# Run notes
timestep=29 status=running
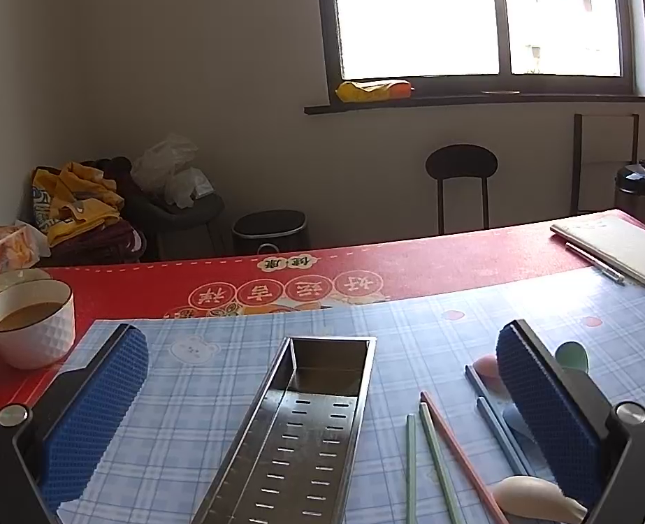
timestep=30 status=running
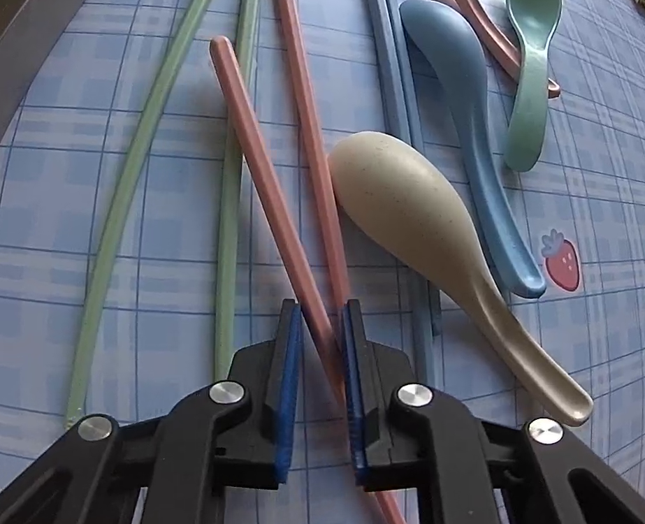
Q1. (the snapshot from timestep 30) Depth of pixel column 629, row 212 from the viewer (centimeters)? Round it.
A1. 20 centimeters.

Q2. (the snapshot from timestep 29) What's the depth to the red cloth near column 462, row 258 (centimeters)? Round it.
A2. 68 centimeters.

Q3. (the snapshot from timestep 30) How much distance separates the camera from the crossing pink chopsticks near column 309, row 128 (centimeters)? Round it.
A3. 15 centimeters.

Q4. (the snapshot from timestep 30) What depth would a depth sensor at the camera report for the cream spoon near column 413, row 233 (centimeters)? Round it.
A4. 14 centimeters.

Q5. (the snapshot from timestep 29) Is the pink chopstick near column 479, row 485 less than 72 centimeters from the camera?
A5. Yes.

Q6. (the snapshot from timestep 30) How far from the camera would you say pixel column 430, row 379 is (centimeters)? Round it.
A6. 14 centimeters.

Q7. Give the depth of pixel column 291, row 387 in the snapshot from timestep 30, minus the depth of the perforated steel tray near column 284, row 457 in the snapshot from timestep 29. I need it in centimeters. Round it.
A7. -26 centimeters.

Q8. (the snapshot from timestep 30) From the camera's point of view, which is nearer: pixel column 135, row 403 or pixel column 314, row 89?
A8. Pixel column 135, row 403.

